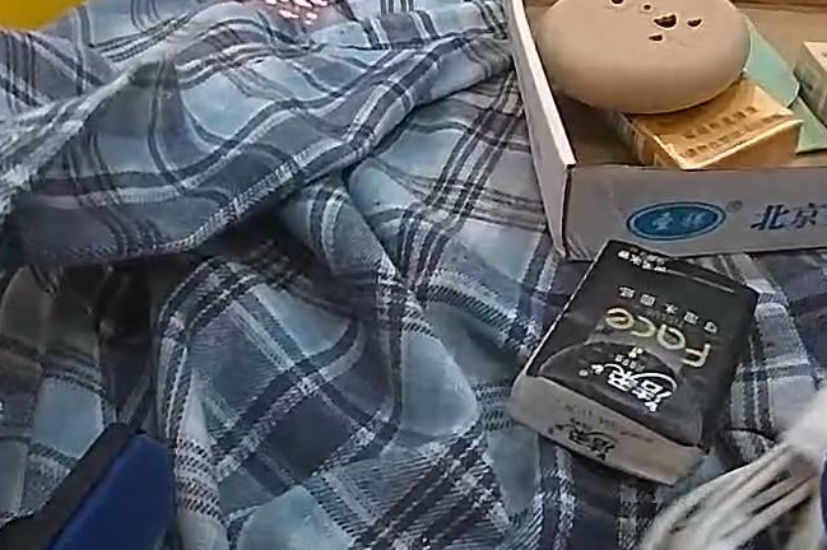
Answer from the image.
From which side should air be blown at the tan round cushion located at (645, 43) to move it toward the photo's middle, left or right?

right

After flipping this image so top swaps with bottom, is the black tissue pack on the right or left?

right

